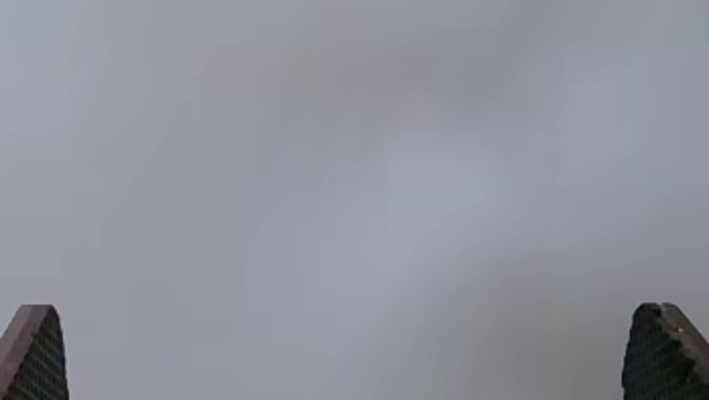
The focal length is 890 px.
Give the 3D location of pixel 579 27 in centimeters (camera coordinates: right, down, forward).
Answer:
(16.1, -12.3, 67.1)

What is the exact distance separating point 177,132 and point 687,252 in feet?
1.11

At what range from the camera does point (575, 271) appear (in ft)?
1.86

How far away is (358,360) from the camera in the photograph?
497mm

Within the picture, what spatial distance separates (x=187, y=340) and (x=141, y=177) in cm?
10.1

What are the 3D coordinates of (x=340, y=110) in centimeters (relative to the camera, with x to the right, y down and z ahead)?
(-1.0, -5.6, 57.3)

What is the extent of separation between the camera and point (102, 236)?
481 millimetres

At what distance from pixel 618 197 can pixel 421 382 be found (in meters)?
0.20

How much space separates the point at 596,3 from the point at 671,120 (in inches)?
4.20

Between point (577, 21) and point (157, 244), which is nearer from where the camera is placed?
point (157, 244)

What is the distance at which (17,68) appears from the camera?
0.52 metres

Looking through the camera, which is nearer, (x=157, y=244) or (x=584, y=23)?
(x=157, y=244)

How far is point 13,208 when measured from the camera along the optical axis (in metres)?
0.47

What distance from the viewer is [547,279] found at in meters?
0.56

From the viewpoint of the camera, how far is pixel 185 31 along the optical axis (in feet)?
1.85

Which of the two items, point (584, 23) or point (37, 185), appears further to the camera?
point (584, 23)

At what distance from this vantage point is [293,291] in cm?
50.4

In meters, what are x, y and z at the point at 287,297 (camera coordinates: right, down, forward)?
(-0.039, 0.056, 0.501)

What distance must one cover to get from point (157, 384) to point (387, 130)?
224 mm

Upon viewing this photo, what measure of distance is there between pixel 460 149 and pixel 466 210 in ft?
0.15

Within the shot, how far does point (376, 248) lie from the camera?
53.3cm
